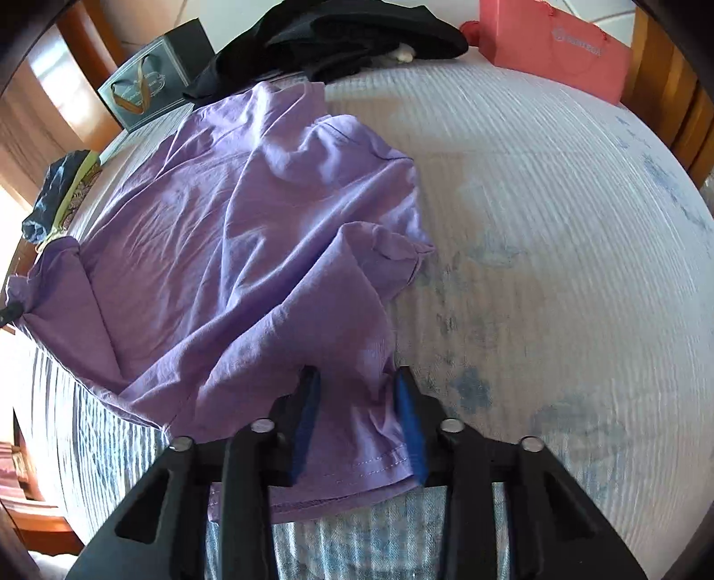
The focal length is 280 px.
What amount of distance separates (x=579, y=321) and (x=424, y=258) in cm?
10.2

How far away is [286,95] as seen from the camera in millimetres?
194

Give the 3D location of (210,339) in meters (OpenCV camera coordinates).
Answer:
(-0.073, 0.019, 0.125)

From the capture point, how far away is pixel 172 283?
17.0 cm

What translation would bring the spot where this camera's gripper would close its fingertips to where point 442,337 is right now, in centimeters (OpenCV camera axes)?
(4.2, -1.9, 0.3)

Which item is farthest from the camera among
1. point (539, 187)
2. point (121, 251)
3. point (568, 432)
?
point (121, 251)

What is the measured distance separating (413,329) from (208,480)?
0.366 feet

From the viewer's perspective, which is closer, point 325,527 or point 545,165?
point 325,527

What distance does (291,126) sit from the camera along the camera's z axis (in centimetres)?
18.3

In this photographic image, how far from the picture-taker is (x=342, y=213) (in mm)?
141

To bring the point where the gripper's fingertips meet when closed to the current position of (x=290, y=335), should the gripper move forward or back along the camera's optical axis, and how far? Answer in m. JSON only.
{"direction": "back", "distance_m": 0.023}

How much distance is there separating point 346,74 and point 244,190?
25.1cm

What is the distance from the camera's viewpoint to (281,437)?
2.81 inches

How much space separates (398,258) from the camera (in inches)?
5.11

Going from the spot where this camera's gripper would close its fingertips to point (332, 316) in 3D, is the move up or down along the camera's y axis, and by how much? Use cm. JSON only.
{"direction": "up", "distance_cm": 3.1}

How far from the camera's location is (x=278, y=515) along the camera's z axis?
0.101m

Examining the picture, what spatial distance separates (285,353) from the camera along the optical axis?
0.109 meters

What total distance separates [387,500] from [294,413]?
7.0cm

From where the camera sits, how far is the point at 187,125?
0.233 metres

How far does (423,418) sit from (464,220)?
4.90 inches

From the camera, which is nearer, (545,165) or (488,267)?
(488,267)

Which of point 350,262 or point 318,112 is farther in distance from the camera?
point 318,112

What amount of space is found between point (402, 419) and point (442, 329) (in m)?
0.055

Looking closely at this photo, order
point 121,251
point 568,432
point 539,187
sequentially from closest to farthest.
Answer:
point 568,432 < point 539,187 < point 121,251

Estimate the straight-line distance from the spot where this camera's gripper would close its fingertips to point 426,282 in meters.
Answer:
0.062

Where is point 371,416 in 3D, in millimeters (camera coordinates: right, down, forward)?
(7, 50, 114)

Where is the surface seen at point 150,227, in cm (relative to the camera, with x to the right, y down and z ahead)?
(-19.4, -7.1, 20.2)
